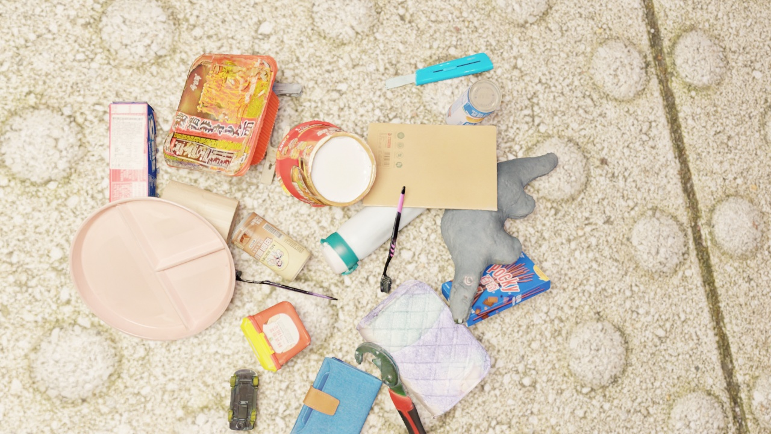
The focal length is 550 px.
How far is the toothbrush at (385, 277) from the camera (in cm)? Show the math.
Opposite edges: (401, 188), (385, 293)
Physical size parallel to the image plane: about 16.6 cm
Size in the image = sqrt((401 - 385)^2 + (293 - 188)^2) = 106 px
Depth = focal length * physical size / size in the image = 550 * 16.6 / 106 = 86.1 cm
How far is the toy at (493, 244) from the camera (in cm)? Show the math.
Opposite edges: (557, 158), (451, 287)
Physical size parallel to the image plane: about 27.2 cm
Size in the image = sqrt((557 - 451)^2 + (287 - 158)^2) = 167 px
Depth = focal length * physical size / size in the image = 550 * 27.2 / 167 = 89.6 cm
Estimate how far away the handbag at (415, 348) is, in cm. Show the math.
Opposite edges: (385, 299), (467, 394)
Physical size parallel to the image plane: about 20.0 cm
Size in the image = sqrt((467 - 385)^2 + (394 - 299)^2) = 125 px
Depth = focal length * physical size / size in the image = 550 * 20.0 / 125 = 88.0 cm
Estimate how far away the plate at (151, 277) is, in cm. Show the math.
Opposite edges: (69, 268), (234, 268)
Physical size parallel to the image plane: about 23.7 cm
Size in the image = 234 - 69 = 165 px
Depth = focal length * physical size / size in the image = 550 * 23.7 / 165 = 79.0 cm
